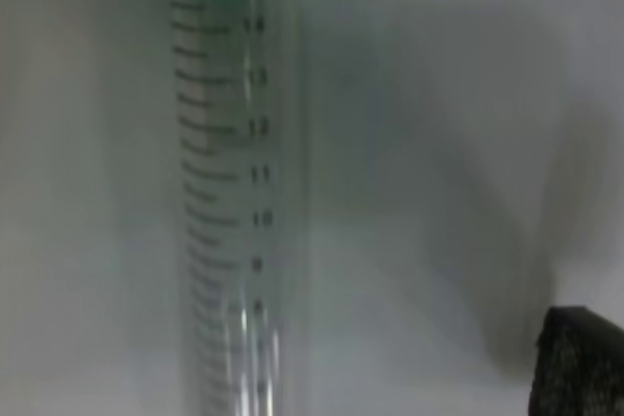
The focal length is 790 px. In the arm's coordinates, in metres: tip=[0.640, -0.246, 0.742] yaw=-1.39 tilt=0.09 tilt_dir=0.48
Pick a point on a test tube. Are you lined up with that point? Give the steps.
Test tube: at (234, 215)
Spot straight below the gripper: (234, 320)
Gap right in the picture ≈ 0.000 m
Gap up in the picture ≈ 0.019 m
Picture right, in the arm's axes = (cos(yaw), sin(yaw)) = (cos(-1.39), sin(-1.39)) = (0.180, -0.984)
Picture up, in the arm's axes = (-sin(yaw), cos(yaw)) = (0.984, 0.180)
Move = gap right × picture right + gap up × picture up = 0.000 × (0.180, -0.984) + 0.019 × (0.984, 0.180) = (0.019, 0.003) m
New position = tip + move = (0.640, -0.246) + (0.019, 0.003) = (0.659, -0.243) m
Length of the move = √(0.019² + 0.003²) = 0.019 m
Lined up (within 0.02 m)? 0.019 < 0.02, so yes
